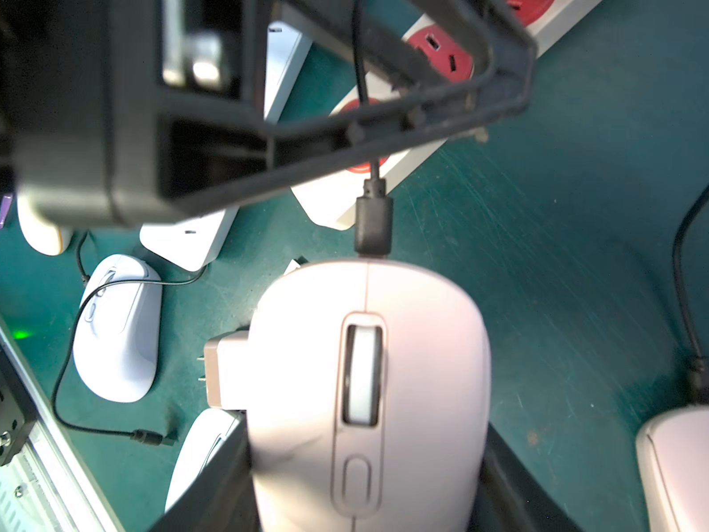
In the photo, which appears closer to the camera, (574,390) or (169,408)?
(574,390)

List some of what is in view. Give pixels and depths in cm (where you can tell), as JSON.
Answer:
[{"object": "pink wireless mouse", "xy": [368, 368], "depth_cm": 6.8}, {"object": "green counter", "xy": [551, 240], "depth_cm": 15.2}, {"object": "plug", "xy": [373, 225]}]

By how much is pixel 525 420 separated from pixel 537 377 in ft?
0.07

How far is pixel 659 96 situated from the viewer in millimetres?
135

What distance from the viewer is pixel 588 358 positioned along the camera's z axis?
14.9 cm

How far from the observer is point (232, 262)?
21.7 cm

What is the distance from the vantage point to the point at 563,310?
0.496 ft

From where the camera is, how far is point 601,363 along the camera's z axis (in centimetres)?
14.7

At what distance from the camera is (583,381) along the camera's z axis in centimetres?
15.0

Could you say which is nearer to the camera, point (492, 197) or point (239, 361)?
point (492, 197)

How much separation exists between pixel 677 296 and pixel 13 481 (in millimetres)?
550

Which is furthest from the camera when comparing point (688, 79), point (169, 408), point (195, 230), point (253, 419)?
point (169, 408)

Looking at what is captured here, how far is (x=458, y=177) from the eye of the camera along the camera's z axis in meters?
0.17

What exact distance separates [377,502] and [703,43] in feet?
0.72

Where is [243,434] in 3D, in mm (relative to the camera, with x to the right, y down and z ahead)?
(-29, 40, 79)

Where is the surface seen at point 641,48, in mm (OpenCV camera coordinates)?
(137, -97, 137)

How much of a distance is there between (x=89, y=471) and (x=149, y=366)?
132 millimetres

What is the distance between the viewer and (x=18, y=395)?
297mm
